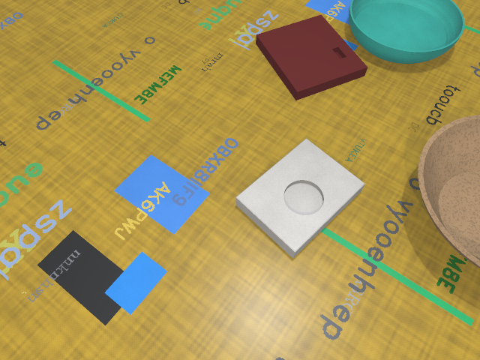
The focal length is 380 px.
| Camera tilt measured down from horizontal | 59° |
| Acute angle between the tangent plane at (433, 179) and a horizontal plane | 52° |
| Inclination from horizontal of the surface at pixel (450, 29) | 60° |
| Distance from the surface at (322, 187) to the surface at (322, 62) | 115 mm |
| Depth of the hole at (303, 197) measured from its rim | 4 mm |
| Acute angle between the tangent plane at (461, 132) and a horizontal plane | 59° |
